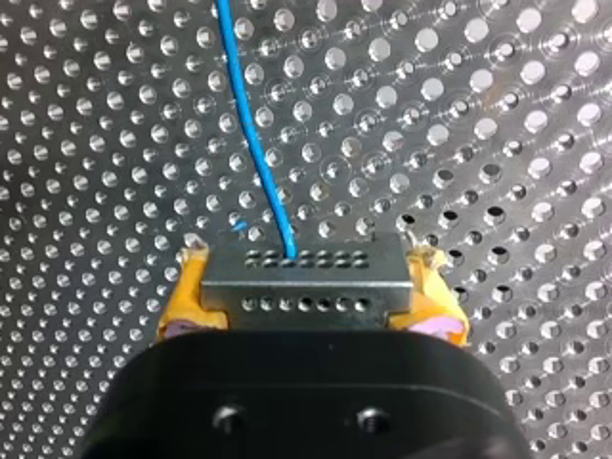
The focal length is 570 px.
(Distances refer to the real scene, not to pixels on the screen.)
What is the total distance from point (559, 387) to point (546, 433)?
0.03 metres

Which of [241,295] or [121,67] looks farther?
[121,67]

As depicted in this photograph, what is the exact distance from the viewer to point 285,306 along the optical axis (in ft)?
0.39

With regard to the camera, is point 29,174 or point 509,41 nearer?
point 509,41

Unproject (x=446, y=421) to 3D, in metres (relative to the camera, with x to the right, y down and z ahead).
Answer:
(0.018, 0.024, 0.073)

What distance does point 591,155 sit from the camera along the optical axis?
0.24m

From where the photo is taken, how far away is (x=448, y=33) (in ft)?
0.78

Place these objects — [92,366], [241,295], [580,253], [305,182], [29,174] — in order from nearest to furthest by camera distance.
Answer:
[241,295], [580,253], [305,182], [29,174], [92,366]

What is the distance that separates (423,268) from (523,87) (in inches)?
5.61

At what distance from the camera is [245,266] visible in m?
0.12

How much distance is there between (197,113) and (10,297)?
20.5 cm

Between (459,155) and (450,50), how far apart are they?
0.05 meters

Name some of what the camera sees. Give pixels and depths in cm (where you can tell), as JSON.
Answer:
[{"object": "perforated table", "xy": [570, 144], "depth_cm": 24.1}, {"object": "connector", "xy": [305, 284], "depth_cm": 11.5}, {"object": "blue cable", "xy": [255, 144]}]

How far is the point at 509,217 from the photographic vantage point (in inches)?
10.22

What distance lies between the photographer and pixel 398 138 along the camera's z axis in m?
0.26

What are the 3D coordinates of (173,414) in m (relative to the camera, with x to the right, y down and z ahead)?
(-0.017, 0.024, 0.074)

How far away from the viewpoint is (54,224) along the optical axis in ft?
1.14

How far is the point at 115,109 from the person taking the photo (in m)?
0.30
